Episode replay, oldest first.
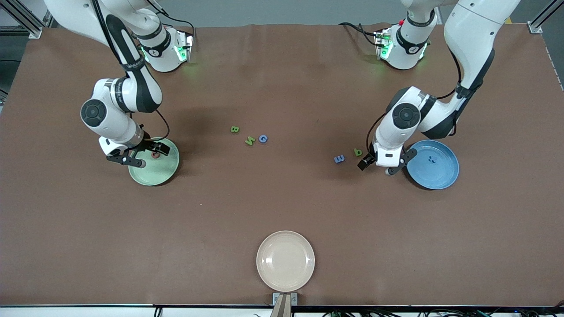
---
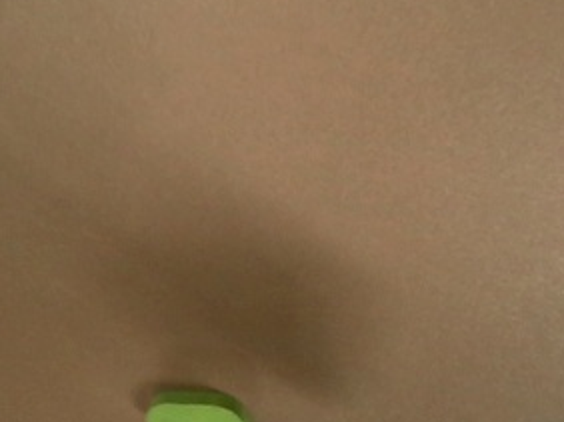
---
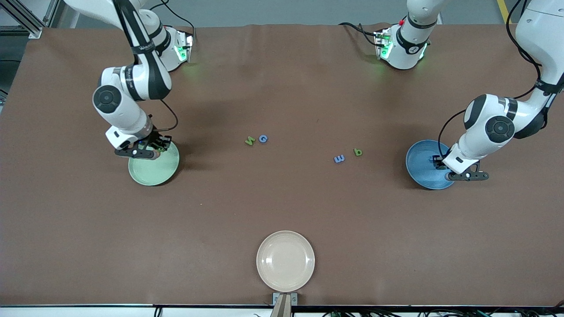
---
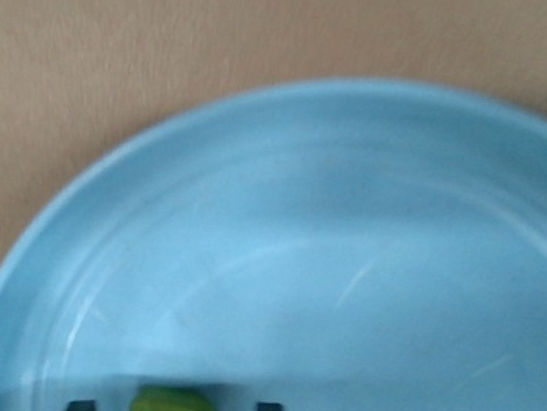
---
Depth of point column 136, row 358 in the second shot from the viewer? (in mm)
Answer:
Roughly 186 mm from the viewpoint.
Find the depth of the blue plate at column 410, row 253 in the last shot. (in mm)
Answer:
Maybe 162 mm.
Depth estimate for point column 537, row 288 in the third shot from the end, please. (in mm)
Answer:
184 mm.
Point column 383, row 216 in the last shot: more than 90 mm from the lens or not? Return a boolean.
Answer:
true
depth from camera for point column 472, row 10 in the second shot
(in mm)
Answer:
Its depth is about 173 mm.
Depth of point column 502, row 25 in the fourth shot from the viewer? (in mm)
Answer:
The camera is 160 mm from point column 502, row 25 in the fourth shot.
